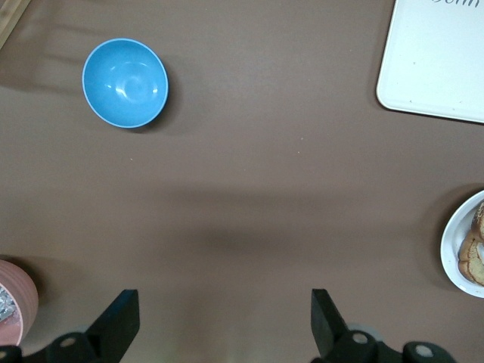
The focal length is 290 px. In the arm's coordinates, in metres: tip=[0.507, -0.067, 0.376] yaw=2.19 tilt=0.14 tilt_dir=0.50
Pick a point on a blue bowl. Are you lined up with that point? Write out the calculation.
Blue bowl: at (125, 79)
Where the gripper would land: (241, 171)
Error right in the image ≈ -0.193 m
Error up in the image ≈ 0.162 m
Image right, in the arm's axes = (cos(yaw), sin(yaw)) = (cos(2.19), sin(2.19)) = (-0.580, 0.814)
Image up, in the arm's axes = (-sin(yaw), cos(yaw)) = (-0.814, -0.580)
Move = error right * image right + error up * image up = -0.193 * (-0.580, 0.814) + 0.162 * (-0.814, -0.580) = (-0.020, -0.251) m
New position = tip + move = (0.507, -0.067) + (-0.020, -0.251) = (0.487, -0.318) m
Length of the move = sqrt((-0.020)^2 + (-0.251)^2) = 0.252 m
Lined up (within 0.02 m)? 0.252 >= 0.02, so no
